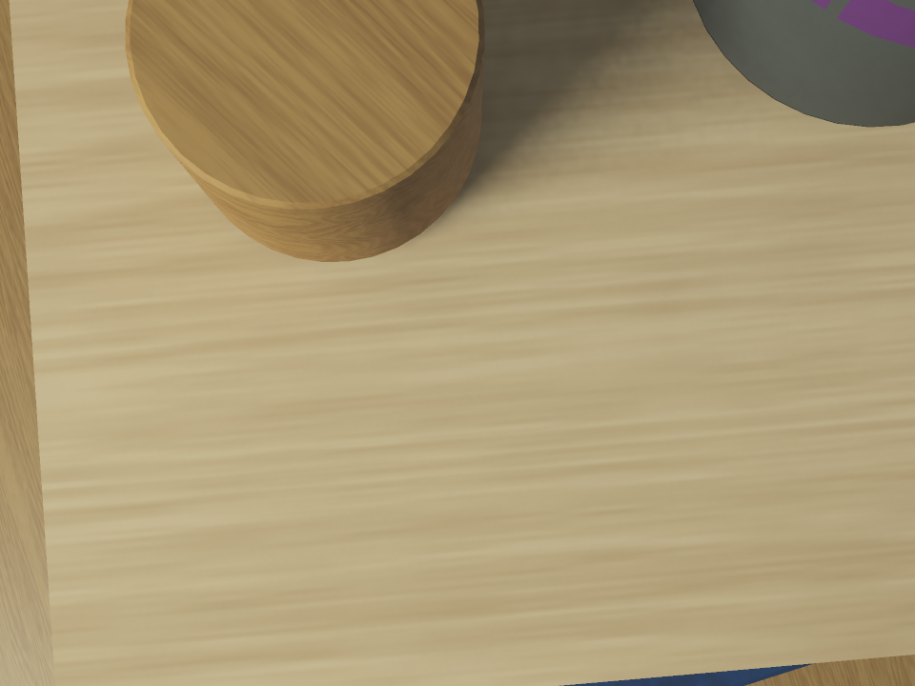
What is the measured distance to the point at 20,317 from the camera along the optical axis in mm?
1538

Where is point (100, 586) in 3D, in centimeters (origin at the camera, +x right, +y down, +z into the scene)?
(-6.1, 4.2, 31.7)

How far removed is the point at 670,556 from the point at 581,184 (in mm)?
67

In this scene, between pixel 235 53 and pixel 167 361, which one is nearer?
pixel 235 53

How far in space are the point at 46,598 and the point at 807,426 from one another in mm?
1279

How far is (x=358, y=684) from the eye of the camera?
315mm

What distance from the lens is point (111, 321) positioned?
1.052 ft

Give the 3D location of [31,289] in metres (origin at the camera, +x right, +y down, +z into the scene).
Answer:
(-0.074, -0.009, 0.321)

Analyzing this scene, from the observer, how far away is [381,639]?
1.036 feet

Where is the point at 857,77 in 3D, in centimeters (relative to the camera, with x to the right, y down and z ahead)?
(6.3, -4.2, 28.8)

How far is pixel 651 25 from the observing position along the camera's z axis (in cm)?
32.5

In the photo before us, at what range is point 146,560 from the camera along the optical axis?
0.317 m

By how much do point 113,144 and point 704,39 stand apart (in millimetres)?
106

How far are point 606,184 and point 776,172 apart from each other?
0.098 ft

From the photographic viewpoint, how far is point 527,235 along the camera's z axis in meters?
0.322

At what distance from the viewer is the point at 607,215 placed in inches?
12.68

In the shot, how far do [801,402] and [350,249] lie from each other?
83 millimetres

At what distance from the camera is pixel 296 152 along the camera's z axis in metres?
0.263

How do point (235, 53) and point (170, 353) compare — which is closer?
point (235, 53)

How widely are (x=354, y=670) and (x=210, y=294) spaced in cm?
7.0
